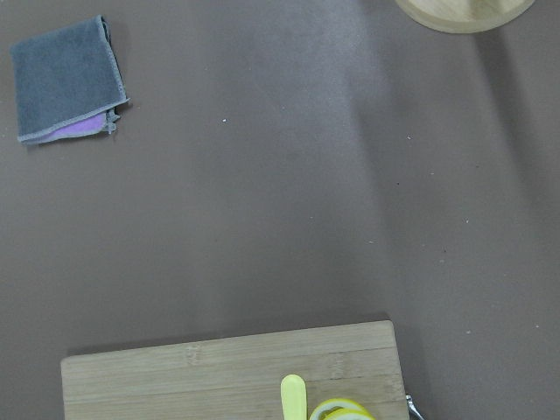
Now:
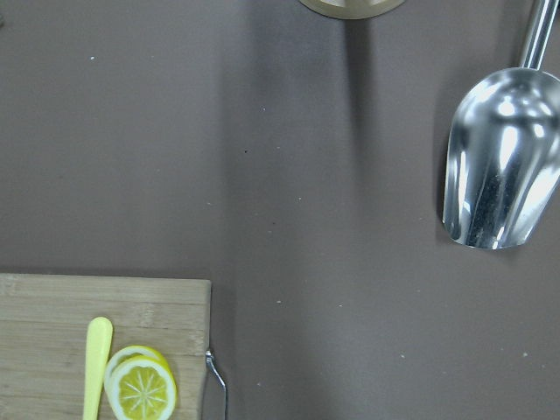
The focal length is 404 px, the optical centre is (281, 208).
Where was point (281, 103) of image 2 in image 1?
[425, 129]
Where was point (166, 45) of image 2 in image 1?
[295, 94]
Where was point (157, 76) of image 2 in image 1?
[292, 126]
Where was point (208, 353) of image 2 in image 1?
[408, 396]
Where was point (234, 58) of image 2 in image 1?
[367, 93]
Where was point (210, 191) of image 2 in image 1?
[370, 229]
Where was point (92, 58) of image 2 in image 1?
[224, 120]
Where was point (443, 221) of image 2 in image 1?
out of view
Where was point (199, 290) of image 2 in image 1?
[385, 333]
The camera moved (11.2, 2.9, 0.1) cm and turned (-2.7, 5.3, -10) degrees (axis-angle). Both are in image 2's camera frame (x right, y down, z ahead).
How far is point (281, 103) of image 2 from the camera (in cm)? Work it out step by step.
Same point in image 1: (425, 129)
Lens distortion: small
Corrected for the turn = (425, 129) rotated by (2.7, -5.3, 10) degrees = (398, 134)
Disparity in x = 398 - 281 = 117 px
Pixels from centre = 398 - 281 = 117 px
Depth = (focal length * move right - pixels from centre * move ahead) / disparity = (404 * 11.2 - 117 * 0.1) / 117 = (4524.8 - 11.7) / 117 = 4513.1 / 117 = 38.6 cm
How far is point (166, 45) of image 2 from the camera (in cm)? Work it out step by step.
Same point in image 1: (295, 94)
Lens distortion: small
Corrected for the turn = (295, 94) rotated by (2.7, -5.3, 10) degrees = (279, 74)
Disparity in x = 279 - 166 = 113 px
Pixels from centre = 279 - 281 = -2 px
Depth = (focal length * move right - pixels from centre * move ahead) / disparity = (404 * 11.2 - (-2) * 0.1) / 113 = (4524.8 - (-0.2)) / 113 = 4525 / 113 = 40.0 cm
